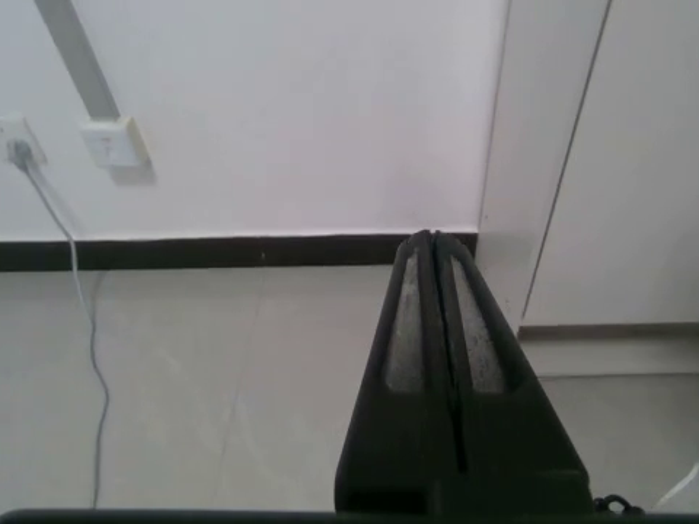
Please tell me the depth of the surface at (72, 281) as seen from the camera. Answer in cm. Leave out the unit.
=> 83.6
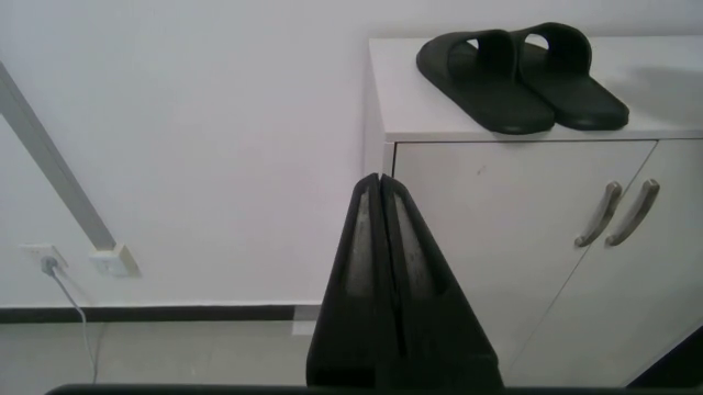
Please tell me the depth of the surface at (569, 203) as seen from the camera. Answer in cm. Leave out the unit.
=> 35.7
